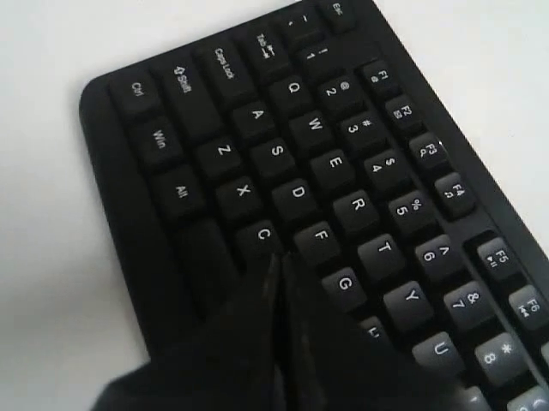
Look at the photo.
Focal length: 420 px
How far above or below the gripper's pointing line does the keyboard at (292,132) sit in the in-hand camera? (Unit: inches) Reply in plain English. Go 1.4 inches up.
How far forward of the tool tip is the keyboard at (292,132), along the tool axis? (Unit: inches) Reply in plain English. Approx. 2.7 inches.
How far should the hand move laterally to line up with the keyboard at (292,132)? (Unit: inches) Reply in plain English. Best guess: 0.3 inches right.
